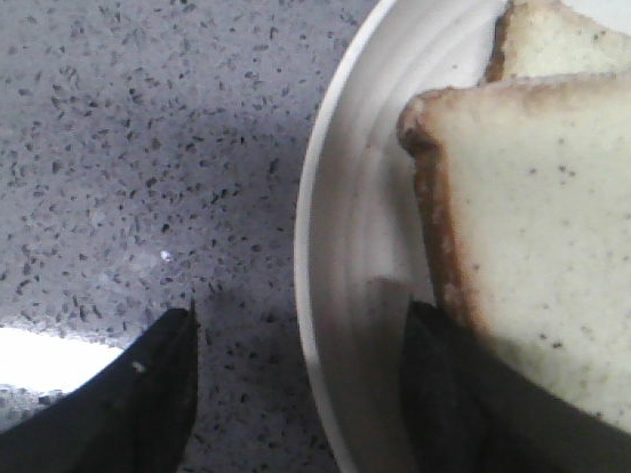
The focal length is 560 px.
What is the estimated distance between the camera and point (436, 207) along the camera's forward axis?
11.3cm

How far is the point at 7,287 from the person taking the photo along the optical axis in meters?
0.140

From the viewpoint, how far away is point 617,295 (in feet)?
0.356

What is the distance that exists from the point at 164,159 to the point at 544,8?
0.350 ft

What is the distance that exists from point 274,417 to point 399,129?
0.078m

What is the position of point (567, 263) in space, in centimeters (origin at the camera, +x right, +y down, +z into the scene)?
(4.8, 0.5, 10.9)

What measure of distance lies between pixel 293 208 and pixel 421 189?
0.042 m

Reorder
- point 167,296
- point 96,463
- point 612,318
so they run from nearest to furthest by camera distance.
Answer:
point 96,463 < point 612,318 < point 167,296

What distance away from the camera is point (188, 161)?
0.148 metres

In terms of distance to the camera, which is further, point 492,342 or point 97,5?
point 97,5

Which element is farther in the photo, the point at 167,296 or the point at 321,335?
the point at 167,296

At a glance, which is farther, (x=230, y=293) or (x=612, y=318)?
(x=230, y=293)

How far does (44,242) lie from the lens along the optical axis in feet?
0.465

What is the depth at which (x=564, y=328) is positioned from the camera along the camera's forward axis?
0.357ft

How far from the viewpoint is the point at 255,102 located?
0.500ft

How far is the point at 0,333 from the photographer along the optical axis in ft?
0.454

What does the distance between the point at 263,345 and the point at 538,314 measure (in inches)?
2.66

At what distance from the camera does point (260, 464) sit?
142 mm

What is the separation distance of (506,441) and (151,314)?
0.312ft

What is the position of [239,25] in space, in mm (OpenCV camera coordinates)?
(-21, -59, 154)

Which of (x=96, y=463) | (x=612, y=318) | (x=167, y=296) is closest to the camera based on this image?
(x=96, y=463)

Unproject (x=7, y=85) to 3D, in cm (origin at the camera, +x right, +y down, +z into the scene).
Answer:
(-8.1, -4.0, 14.5)
